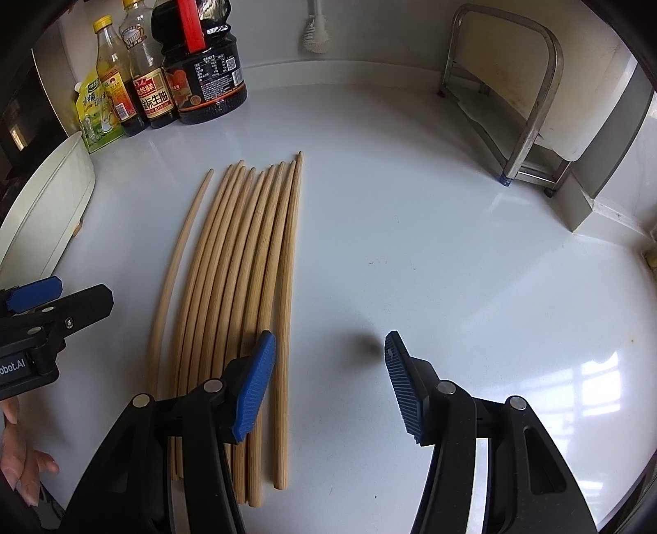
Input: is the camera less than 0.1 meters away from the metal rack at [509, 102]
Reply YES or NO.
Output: NO.
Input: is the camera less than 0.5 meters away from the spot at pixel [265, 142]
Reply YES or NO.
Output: YES.
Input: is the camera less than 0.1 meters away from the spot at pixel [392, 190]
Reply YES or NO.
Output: NO.
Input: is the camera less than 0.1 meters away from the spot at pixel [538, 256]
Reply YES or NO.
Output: NO.
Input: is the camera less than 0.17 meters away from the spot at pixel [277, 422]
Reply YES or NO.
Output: YES.
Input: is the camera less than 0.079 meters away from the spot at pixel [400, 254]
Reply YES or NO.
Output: NO.
